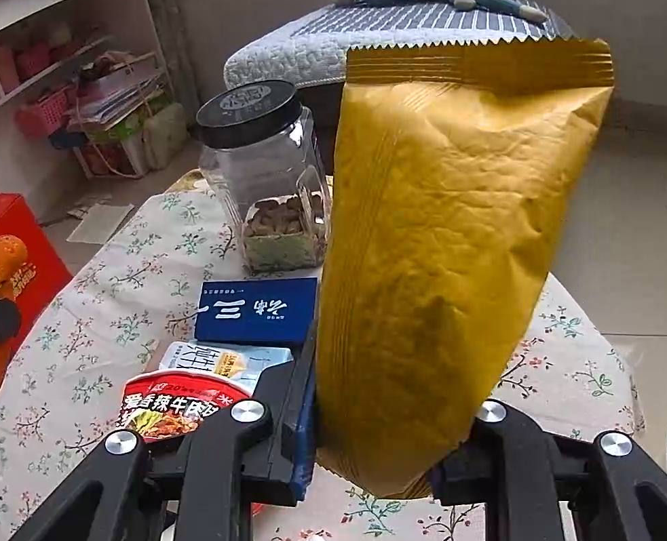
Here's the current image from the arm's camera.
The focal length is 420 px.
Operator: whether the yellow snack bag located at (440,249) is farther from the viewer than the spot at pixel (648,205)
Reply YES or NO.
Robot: NO.
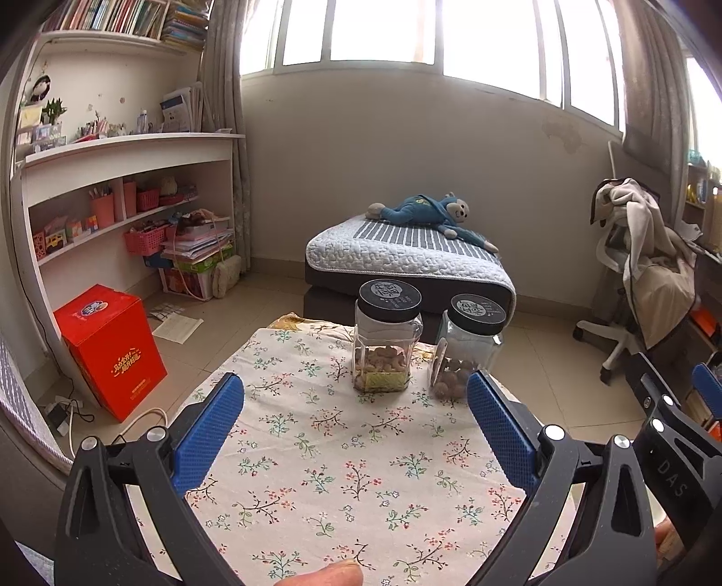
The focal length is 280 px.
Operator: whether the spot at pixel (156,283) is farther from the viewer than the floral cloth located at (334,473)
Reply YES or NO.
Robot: YES.
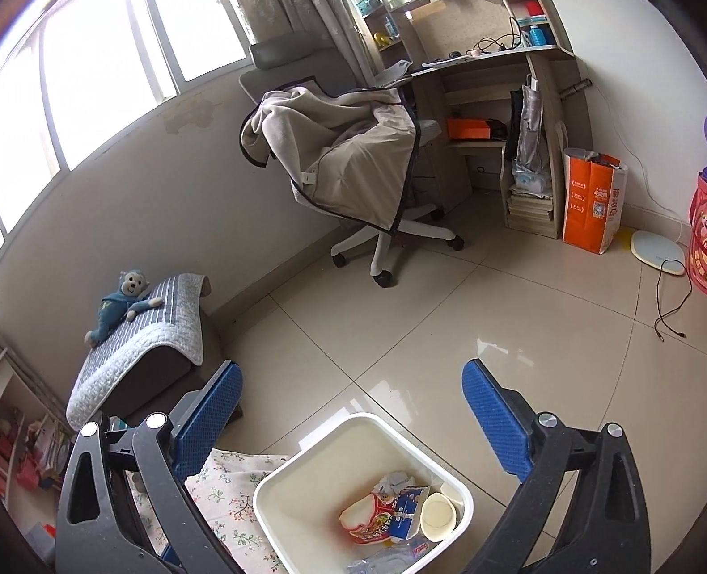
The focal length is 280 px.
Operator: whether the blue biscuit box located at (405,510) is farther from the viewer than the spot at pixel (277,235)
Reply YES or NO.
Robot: NO.
